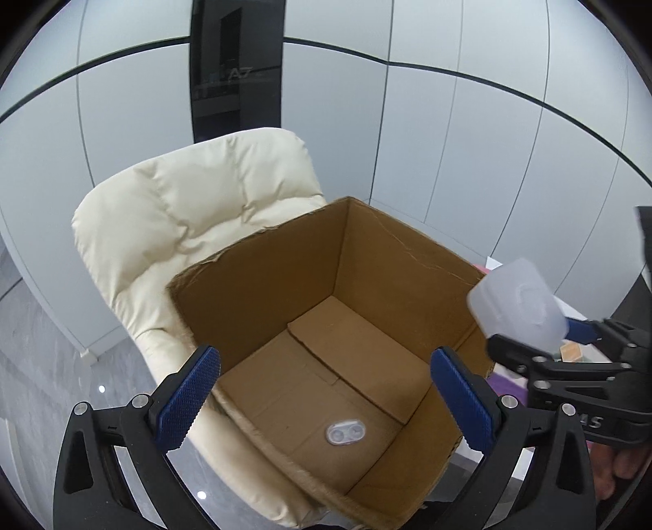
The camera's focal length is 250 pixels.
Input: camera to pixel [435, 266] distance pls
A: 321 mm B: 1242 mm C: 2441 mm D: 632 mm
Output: A
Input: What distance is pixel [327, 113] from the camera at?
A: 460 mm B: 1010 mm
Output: B
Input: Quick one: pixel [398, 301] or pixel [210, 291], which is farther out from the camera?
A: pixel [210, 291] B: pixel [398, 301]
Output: B
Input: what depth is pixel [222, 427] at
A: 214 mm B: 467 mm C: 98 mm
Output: A
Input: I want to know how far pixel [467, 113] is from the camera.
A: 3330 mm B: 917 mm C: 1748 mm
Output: B
